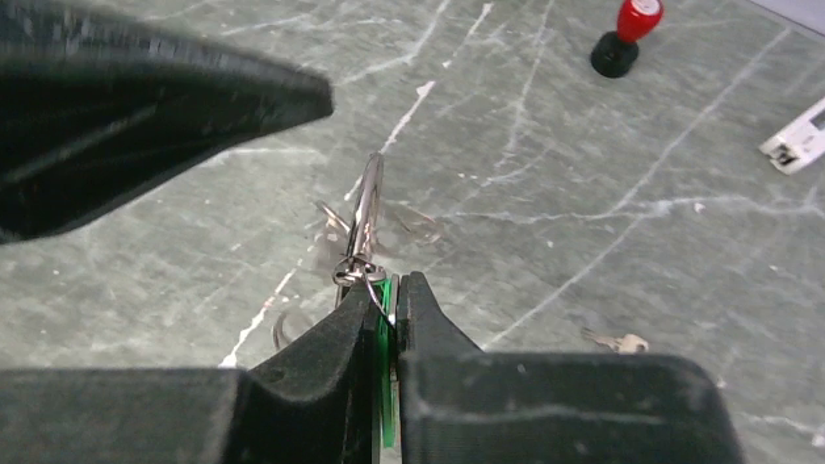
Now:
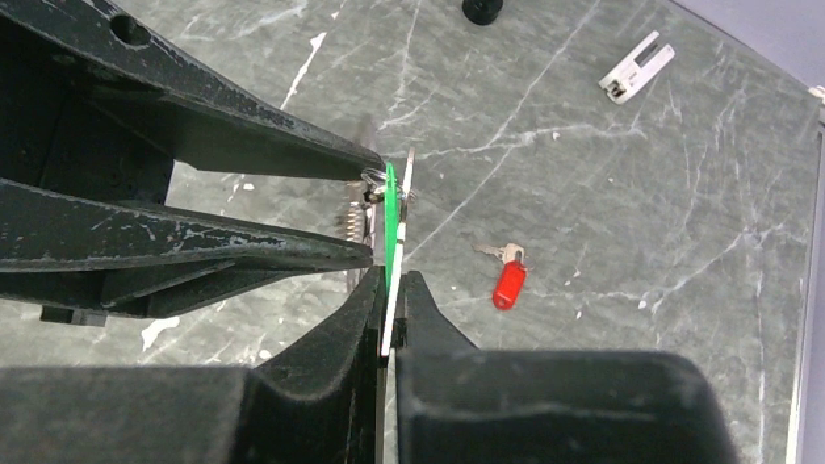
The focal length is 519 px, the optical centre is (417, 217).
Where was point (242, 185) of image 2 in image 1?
[325, 235]
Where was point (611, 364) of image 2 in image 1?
on the gripper
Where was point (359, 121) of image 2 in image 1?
[460, 176]
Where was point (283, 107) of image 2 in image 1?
[379, 156]
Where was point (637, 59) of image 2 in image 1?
[815, 121]
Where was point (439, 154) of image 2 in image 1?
[549, 219]
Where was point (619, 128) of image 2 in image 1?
[787, 203]
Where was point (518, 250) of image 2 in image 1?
[640, 343]
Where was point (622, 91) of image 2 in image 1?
[792, 158]
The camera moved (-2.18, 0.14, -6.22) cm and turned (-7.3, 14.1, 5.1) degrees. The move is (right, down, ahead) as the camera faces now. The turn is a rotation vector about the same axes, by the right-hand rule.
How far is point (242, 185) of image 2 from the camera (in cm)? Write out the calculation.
Same point in image 1: (325, 235)
Lens distortion: small
Without the rotation = (325, 235) rotated by (7.3, -14.1, -5.1) degrees = (183, 182)
Shift in x = 183 - 242 = -59 px
Pixels from centre = 183 - 417 = -234 px
Depth = (focal length * move right - pixels from centre * move ahead) / shift = (519 * (-2.18) - (-234) * (-6.22)) / (-59) = (-1131.42 - 1455.48) / (-59) = -2586.9 / (-59) = 43.8 cm
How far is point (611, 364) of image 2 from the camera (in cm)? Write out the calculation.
Same point in image 1: it moves with the camera, so can't triangulate
Depth: about 3.4 cm
